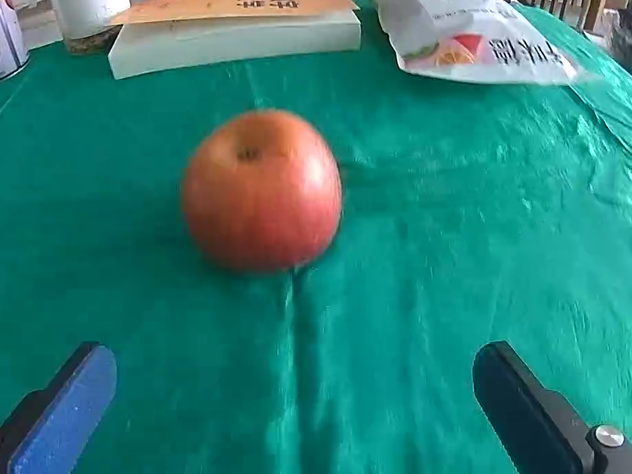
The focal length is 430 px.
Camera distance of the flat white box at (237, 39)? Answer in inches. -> 12 in
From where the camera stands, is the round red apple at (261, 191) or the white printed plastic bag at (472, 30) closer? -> The round red apple
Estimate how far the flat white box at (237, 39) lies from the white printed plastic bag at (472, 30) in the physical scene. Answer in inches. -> 7 in
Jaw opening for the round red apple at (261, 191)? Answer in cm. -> 6 cm
